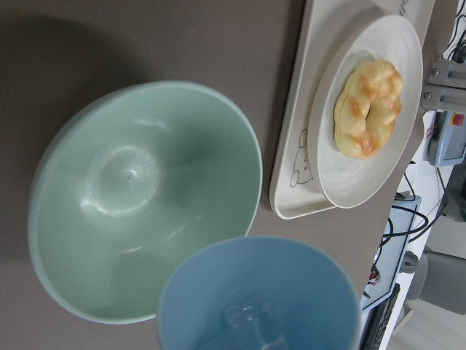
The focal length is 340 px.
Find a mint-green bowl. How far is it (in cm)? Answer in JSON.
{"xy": [149, 178], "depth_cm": 22.3}
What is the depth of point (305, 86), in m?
0.303
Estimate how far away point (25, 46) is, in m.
0.160
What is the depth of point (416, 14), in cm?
39.2
